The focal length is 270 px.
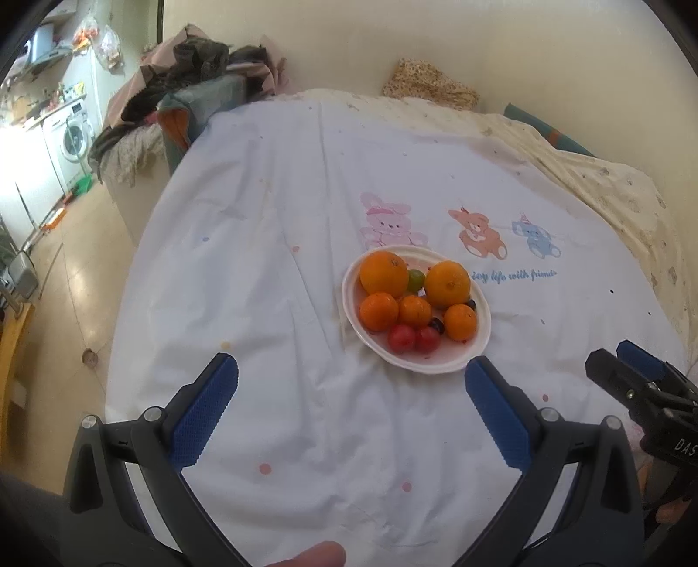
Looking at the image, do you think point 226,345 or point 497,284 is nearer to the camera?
point 226,345

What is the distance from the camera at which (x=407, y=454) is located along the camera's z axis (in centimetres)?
21.0

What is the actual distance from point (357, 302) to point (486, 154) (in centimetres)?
74.6

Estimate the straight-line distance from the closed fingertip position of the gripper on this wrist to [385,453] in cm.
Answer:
15.1

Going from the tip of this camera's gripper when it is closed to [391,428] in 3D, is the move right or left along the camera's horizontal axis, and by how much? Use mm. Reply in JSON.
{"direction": "right", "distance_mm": 40}

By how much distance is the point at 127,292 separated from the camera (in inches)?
10.17

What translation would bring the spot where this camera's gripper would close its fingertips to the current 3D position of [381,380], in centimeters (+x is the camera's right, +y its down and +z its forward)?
(3.2, 6.8, 13.1)

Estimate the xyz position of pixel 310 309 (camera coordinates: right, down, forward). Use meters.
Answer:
(-0.045, 0.033, 0.300)

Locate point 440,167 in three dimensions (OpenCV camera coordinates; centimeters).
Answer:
(22.6, -28.1, 60.6)

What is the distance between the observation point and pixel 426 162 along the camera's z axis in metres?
0.611

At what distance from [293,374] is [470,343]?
211 mm

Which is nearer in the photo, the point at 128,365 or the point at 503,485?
the point at 503,485

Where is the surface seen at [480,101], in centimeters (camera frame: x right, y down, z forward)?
(90.5, -124.3, 141.1)

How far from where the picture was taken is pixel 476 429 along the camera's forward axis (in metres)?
0.232

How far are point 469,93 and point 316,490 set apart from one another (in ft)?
6.443

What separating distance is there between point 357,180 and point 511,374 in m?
0.423

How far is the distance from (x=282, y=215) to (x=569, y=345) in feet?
1.628

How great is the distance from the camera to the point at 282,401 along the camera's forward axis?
223mm

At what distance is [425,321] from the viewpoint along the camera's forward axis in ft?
0.974

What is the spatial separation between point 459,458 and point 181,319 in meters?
0.324

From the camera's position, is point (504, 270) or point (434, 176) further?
point (434, 176)

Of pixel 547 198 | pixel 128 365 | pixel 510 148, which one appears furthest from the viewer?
pixel 510 148

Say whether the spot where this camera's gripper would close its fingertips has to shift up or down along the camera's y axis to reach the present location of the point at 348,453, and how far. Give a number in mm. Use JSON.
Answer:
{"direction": "down", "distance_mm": 121}

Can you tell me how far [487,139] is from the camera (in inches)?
28.84

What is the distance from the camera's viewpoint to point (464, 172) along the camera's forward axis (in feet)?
2.023

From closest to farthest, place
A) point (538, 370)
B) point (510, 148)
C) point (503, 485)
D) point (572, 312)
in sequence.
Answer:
point (503, 485), point (538, 370), point (572, 312), point (510, 148)

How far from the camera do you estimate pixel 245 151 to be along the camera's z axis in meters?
0.444
